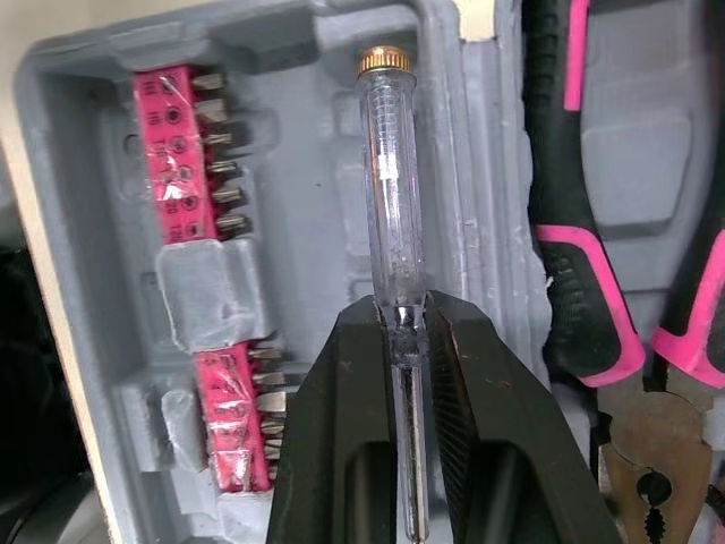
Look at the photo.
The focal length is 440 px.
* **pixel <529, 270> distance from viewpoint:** 4 inches
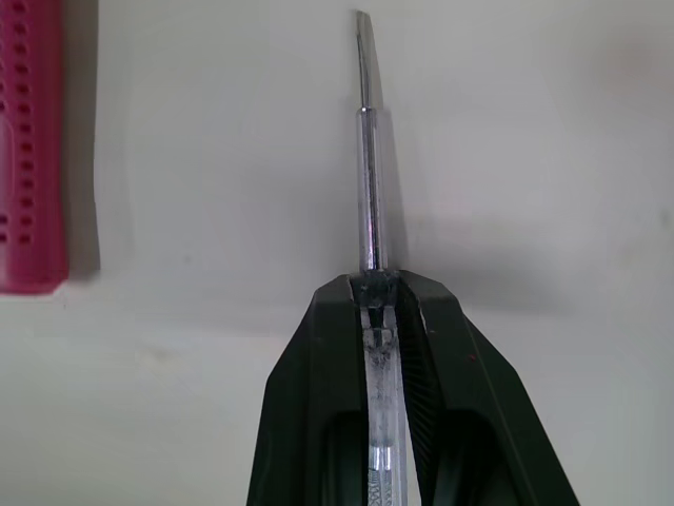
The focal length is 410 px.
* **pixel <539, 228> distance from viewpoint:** 4 inches
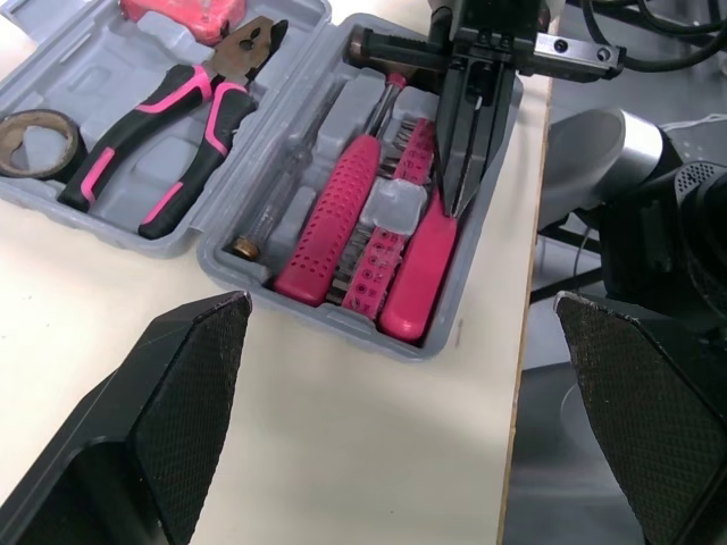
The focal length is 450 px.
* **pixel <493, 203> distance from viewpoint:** 10 inches
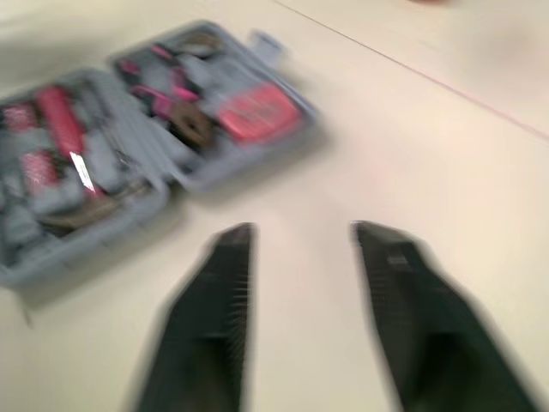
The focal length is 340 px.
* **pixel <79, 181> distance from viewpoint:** 9 inches
